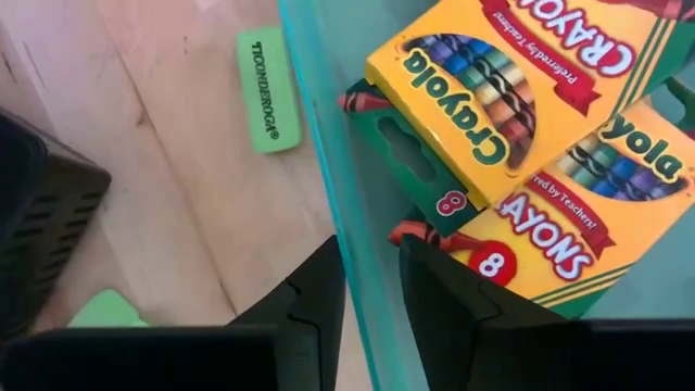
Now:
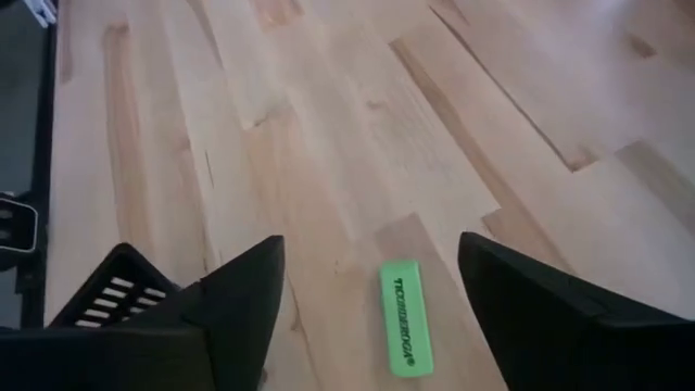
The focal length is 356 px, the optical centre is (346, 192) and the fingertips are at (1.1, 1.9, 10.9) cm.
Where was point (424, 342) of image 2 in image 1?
[288, 112]
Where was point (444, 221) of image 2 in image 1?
out of view
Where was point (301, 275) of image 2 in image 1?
[142, 64]
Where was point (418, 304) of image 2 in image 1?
[282, 72]
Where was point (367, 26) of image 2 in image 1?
out of view
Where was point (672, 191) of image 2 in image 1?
out of view
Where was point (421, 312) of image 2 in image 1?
[286, 81]
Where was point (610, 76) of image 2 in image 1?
out of view
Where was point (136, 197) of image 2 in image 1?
out of view
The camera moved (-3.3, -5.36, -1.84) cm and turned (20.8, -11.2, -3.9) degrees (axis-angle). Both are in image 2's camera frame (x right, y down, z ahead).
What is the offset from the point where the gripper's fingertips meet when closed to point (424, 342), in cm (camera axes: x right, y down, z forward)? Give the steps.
In image 1: (288, 112)
Lens distortion: small
With the camera's turn undone = (288, 112) rotated by (-20.8, 11.2, 3.9) degrees = (360, 242)
Parallax in y = 242 - 342 = -100 px
Pixels from centre = 242 - 192 = 50 px
Depth = (focal length × move down - pixels from centre × move ahead) / parallax = (356 × (-5.36) - 50 × (-1.84)) / (-100) = (-1908.16 - (-92)) / (-100) = -1816.16 / (-100) = 18.2 cm
Right of the camera = (x - centre x) × depth / focal length = (424 - 346) × 18.2 / 356 = 4.0 cm
Down from the camera = (y - centre y) × depth / focal length = (342 - 192) × 18.2 / 356 = 7.7 cm
From the fingertips = (right, down, depth) - fingertips = (4.0, 7.7, 18.2) - (1.1, 1.9, 10.9) = (2.9, 5.8, 7.3) cm
Between the fingers? no
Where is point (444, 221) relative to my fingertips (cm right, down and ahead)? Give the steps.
In image 1: out of view, so can't triangulate
Depth ≈ 20.8 cm
Right of the camera = (x - centre x) × depth / focal length = (444 - 346) × 20.8 / 356 = 5.7 cm
Down from the camera = (y - centre y) × depth / focal length = (221 - 192) × 20.8 / 356 = 1.7 cm
From the fingertips = (right, down, depth) - fingertips = (5.7, 1.7, 20.8) - (1.1, 1.9, 10.9) = (4.6, -0.2, 9.9) cm
Between the fingers? no
